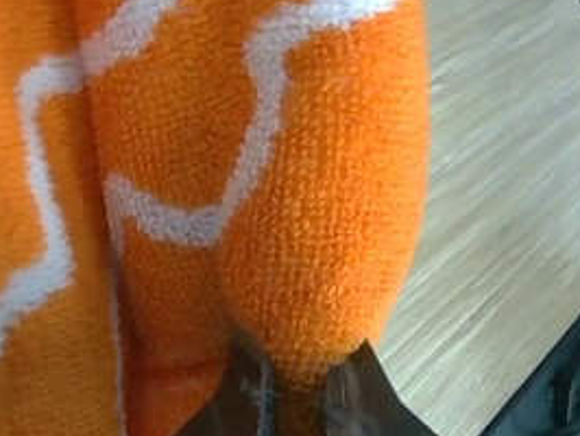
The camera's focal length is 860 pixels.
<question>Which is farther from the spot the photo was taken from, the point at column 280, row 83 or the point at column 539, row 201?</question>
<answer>the point at column 539, row 201</answer>
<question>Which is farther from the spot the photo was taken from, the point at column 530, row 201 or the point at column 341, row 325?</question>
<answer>the point at column 530, row 201</answer>
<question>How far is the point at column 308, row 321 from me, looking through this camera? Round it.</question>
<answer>5 inches</answer>
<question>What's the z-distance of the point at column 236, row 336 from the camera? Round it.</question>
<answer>5 inches</answer>
